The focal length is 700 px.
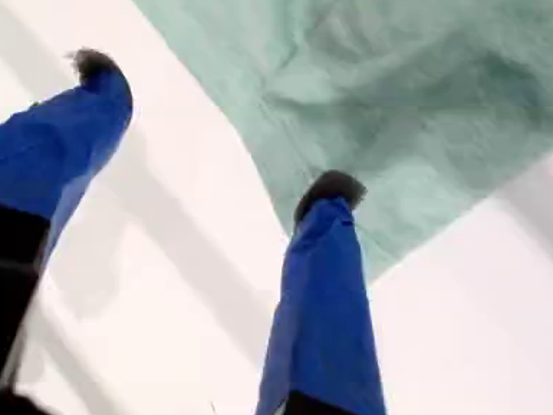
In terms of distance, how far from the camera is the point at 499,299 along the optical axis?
238 millimetres

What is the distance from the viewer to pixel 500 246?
0.751ft

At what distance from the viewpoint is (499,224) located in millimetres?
225

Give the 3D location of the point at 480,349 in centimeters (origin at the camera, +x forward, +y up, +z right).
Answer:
(25.1, -5.2, 7.4)

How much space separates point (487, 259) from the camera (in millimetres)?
233

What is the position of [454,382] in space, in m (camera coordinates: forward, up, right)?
(0.265, -0.067, 0.068)

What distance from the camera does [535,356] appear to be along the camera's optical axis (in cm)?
23.9

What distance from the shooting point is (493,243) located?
9.05 inches

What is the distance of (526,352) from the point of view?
0.787ft

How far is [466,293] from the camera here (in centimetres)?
24.4

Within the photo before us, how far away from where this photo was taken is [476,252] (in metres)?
0.235

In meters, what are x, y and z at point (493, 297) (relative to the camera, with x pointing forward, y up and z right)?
(0.239, -0.031, 0.075)
